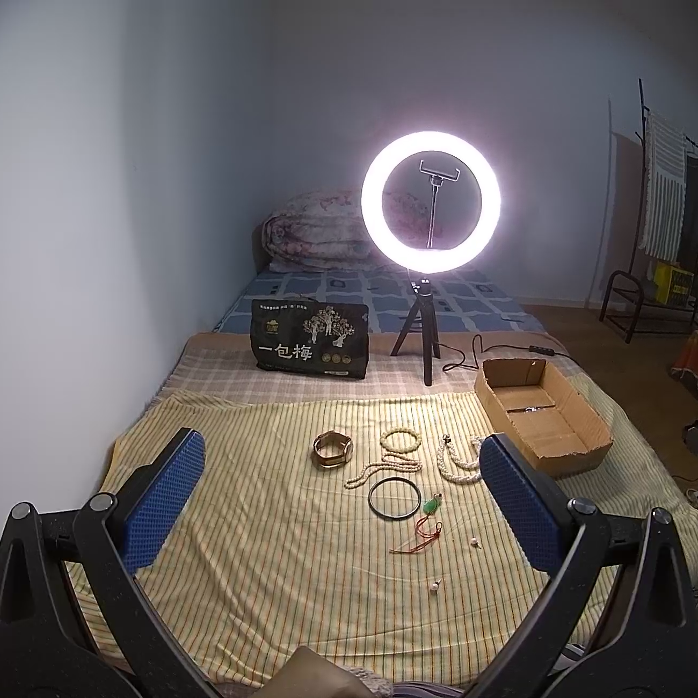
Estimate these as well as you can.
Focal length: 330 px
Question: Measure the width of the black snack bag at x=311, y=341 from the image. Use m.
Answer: 0.147

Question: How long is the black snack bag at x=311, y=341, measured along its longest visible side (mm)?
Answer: 242

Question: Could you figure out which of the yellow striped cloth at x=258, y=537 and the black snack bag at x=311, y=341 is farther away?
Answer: black snack bag

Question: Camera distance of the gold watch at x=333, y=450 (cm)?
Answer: 48.9

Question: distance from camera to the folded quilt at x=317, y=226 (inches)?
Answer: 50.5

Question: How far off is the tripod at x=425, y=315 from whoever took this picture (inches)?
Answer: 25.0

